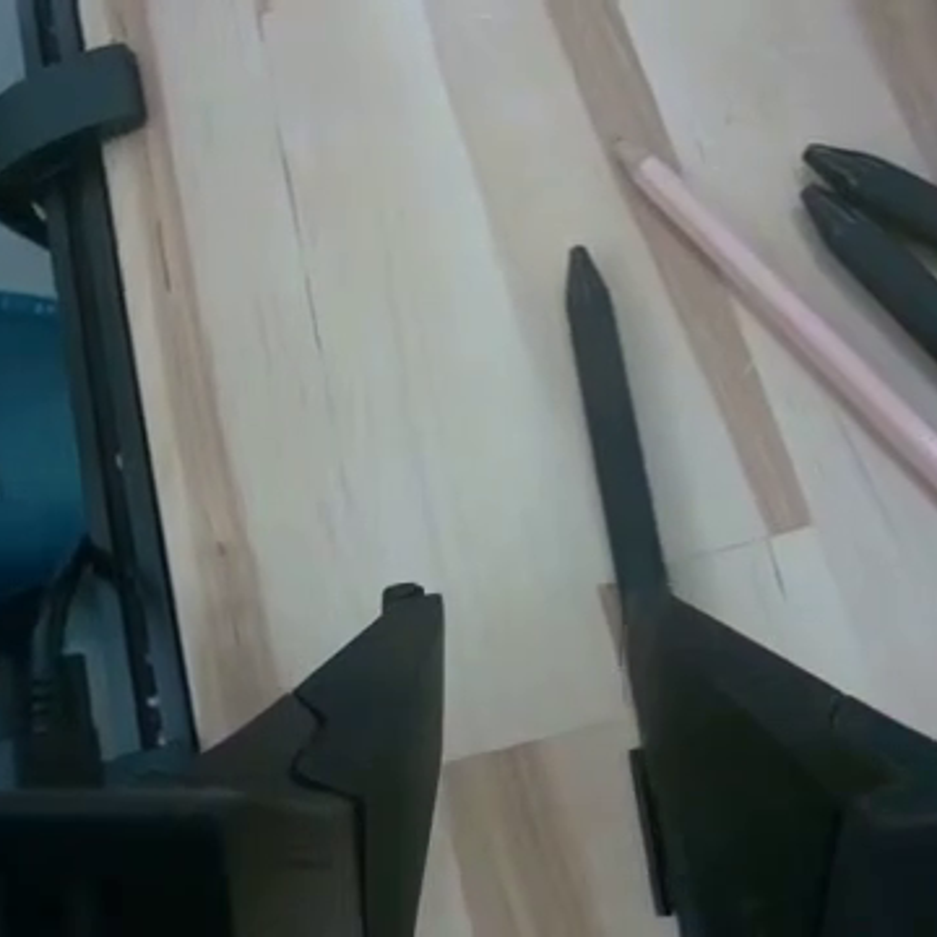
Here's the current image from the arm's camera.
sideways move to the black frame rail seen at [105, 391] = 10.3cm left.
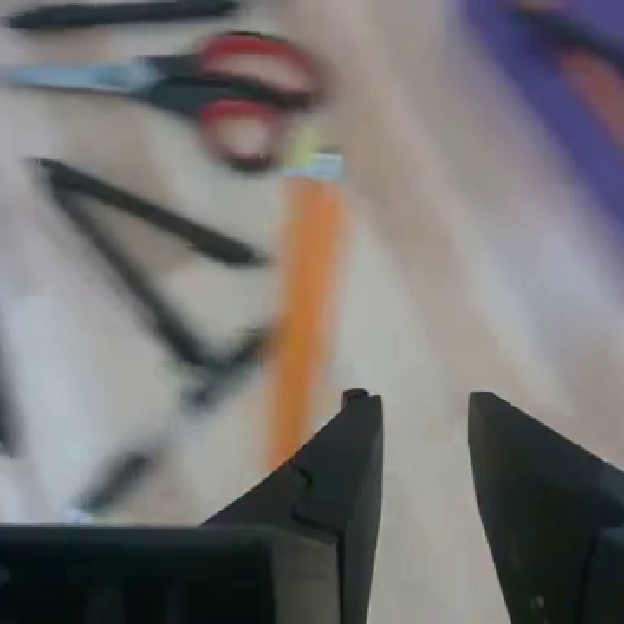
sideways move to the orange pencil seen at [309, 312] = 4.3cm left.
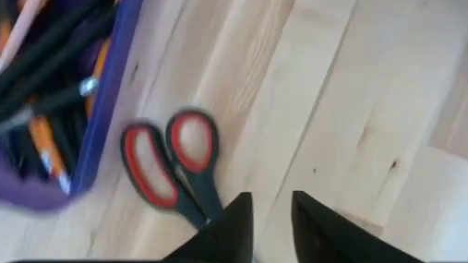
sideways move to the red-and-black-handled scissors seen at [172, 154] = 6.9cm left.
